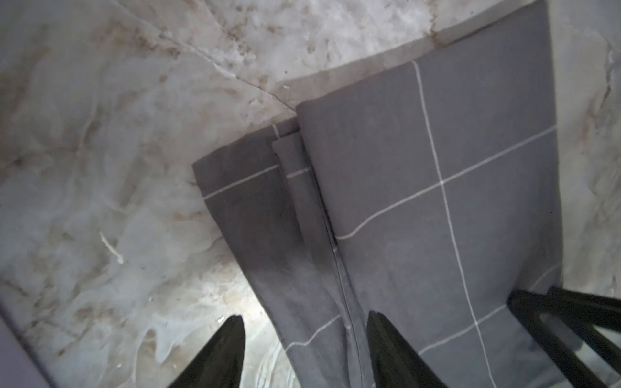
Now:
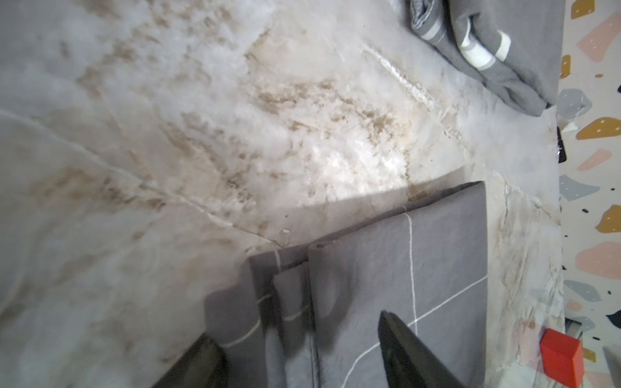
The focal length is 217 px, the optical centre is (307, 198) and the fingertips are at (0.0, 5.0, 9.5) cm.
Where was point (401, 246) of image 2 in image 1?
[408, 98]
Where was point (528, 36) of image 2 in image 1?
out of view
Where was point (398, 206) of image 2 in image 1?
[411, 59]
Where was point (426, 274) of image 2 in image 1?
[450, 130]
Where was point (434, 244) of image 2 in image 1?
[460, 93]
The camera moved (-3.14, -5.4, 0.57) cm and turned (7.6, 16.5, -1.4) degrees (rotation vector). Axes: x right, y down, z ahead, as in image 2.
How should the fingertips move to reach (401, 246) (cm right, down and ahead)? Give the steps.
Match in image 1: (408, 98)
Lens distortion: small
With the camera's turn undone = (408, 98) rotated by (-7.6, -16.5, 1.4) degrees = (338, 139)
Parallax in y = 139 - 246 = -107 px
Pixels from centre = 139 - 198 = -59 px
Depth = (focal length × move down - pixels from centre × move ahead) / parallax = (217 × (-5.4) - (-59) × 0.57) / (-107) = (-1171.8 - (-33.63)) / (-107) = -1138.17 / (-107) = 10.6 cm
Right of the camera ≈ 4.6 cm
Down from the camera ≈ 2.2 cm
Offset = (right, down, depth) - fingertips = (4.6, 2.2, 10.6) - (0.0, 5.0, 9.5) = (4.6, -2.8, 1.1) cm
If I closed now, would that point be between the fingertips? no
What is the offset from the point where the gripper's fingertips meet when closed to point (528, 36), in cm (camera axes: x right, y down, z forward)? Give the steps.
Match in image 1: out of view, so can't triangulate
Depth ≈ 15.8 cm
Right of the camera ≈ 16.1 cm
Down from the camera ≈ -11.1 cm
Offset = (right, down, depth) - fingertips = (16.1, -11.1, 15.8) - (0.0, 5.0, 9.5) = (16.1, -16.1, 6.3) cm
If I closed now, would that point be between the fingertips? no
